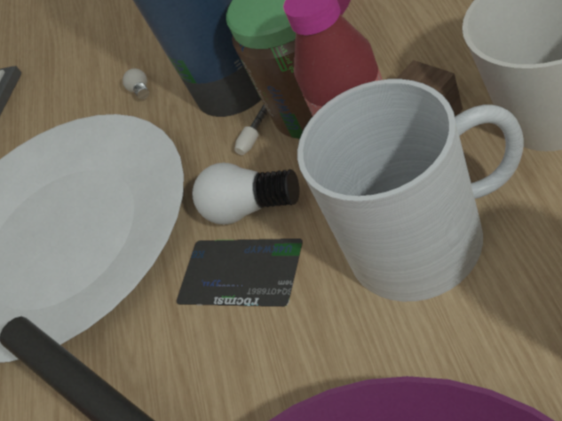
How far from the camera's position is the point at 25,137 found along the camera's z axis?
702 millimetres

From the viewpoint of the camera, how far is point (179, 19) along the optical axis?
0.538 meters

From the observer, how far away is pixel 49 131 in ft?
2.162

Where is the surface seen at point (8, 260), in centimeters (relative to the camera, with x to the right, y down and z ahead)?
(-22.4, 4.1, 59.6)

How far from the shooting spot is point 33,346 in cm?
43.7

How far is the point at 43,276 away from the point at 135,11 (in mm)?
334

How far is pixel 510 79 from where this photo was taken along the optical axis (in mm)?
424

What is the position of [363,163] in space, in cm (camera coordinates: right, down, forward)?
(5.3, -3.0, 46.7)

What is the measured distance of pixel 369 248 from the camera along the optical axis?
40.9cm

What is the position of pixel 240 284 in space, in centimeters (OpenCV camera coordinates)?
(-2.8, 5.1, 50.1)

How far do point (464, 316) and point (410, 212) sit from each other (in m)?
0.088

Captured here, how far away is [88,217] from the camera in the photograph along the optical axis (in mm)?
593

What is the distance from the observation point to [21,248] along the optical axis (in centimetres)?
59.9

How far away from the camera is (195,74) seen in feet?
1.904
